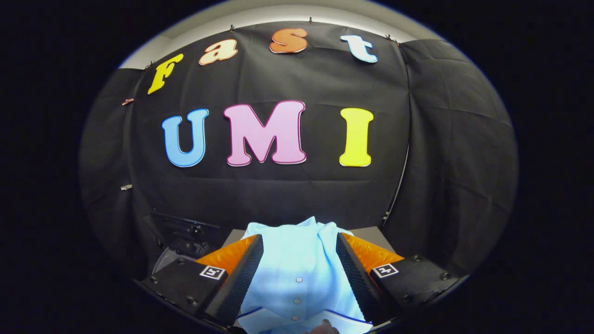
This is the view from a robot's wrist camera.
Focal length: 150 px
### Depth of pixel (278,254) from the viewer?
Approx. 0.235 metres

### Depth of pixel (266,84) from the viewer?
Approx. 0.554 metres

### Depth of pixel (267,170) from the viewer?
Approx. 0.651 metres

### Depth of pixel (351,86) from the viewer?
Approx. 0.570 metres

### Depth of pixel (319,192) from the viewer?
Approx. 0.689 metres

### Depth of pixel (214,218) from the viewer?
Approx. 0.700 metres

